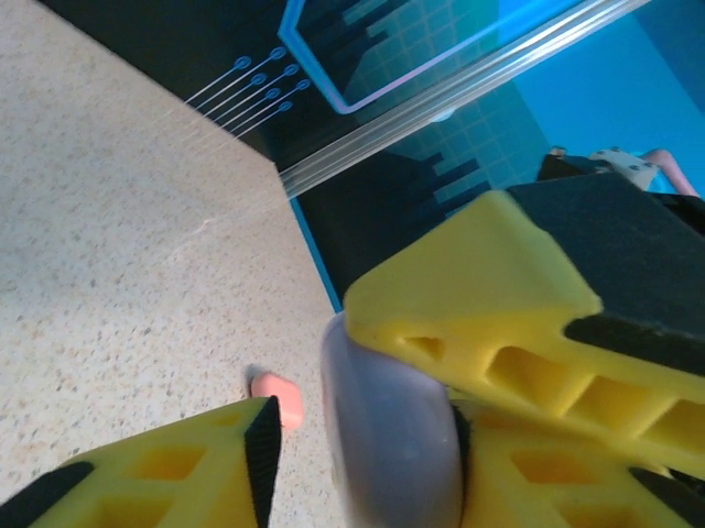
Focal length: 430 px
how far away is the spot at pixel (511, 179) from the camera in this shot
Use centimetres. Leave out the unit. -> 67.6
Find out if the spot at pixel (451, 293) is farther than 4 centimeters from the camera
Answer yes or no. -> Yes
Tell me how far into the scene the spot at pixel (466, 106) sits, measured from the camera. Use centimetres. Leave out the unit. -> 70.8
